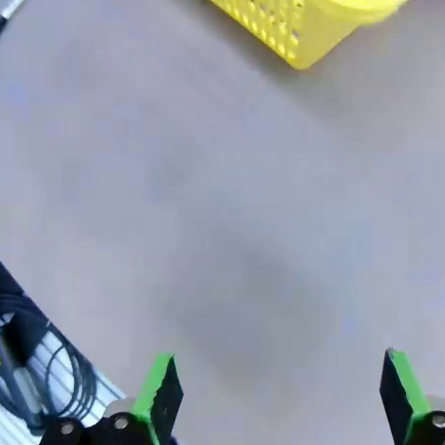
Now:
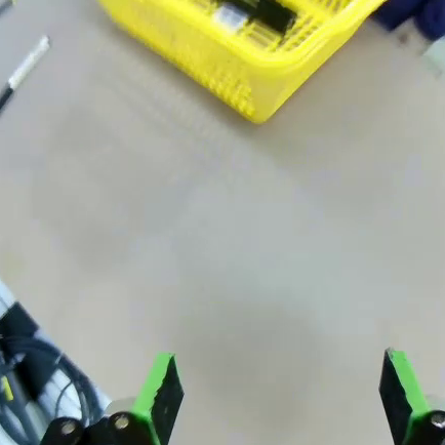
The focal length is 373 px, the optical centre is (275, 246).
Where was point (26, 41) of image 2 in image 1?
out of view
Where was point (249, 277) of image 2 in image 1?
[273, 250]
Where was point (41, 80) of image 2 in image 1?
[38, 8]
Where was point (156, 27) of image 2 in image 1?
out of view
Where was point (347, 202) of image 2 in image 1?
[390, 172]
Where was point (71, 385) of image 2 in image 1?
[63, 348]
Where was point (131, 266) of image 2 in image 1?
[135, 229]
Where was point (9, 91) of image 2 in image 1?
[2, 21]
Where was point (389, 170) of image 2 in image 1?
[439, 141]
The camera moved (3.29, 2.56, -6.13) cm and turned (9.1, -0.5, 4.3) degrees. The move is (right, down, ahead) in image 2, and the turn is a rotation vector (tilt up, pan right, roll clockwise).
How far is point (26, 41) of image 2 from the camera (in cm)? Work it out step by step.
In image 1: out of view, so can't triangulate
Depth by eye ≈ 41.6 cm
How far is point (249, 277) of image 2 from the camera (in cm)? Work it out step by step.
In image 1: (273, 250)
Lens distortion: small
Corrected for the turn = (273, 250) rotated by (-9.1, 0.5, -4.3) degrees = (279, 310)
Shift in y = 310 − 277 = 33 px
Pixels from centre = 310 − 246 = 64 px
Depth = (focal length × move down − pixels from centre × move ahead) / shift = (373 × 2.56 − 64 × (-6.13)) / 33 = (954.88 − (-392.32)) / 33 = 1347.2 / 33 = 40.8 cm
